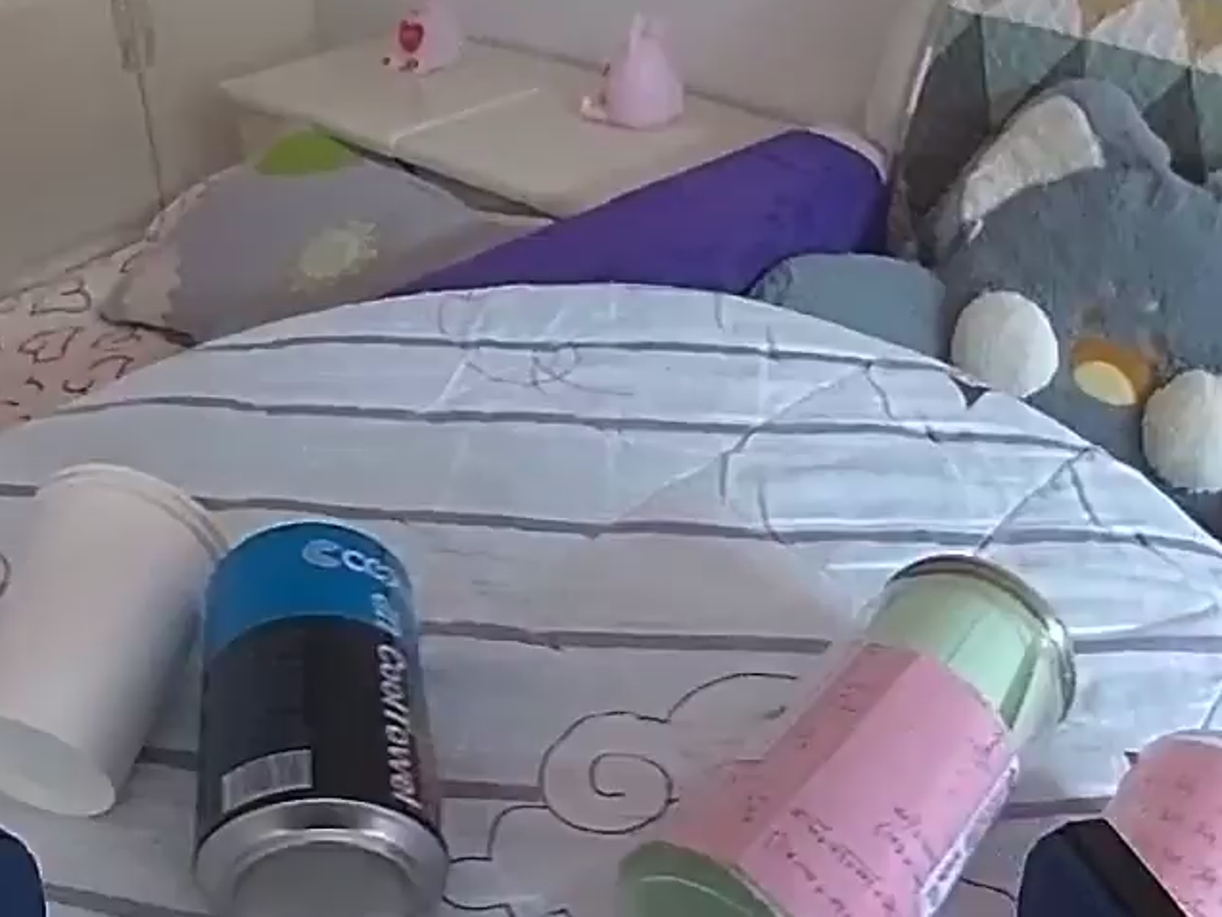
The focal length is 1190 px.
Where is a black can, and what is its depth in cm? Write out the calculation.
Position in the image: (313, 733)
Edges: (198, 738), (426, 738)
Size in pixels = 426 - 198 = 228 px
Actual size ~ 6.0 cm
Depth = focal length * actual size / size in pixels = 1190 * 6.0 / 228 = 31.3 cm
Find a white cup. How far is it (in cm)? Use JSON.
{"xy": [87, 630], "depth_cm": 33.1}
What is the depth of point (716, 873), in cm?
24.5
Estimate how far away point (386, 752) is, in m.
0.288
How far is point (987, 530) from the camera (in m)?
0.423
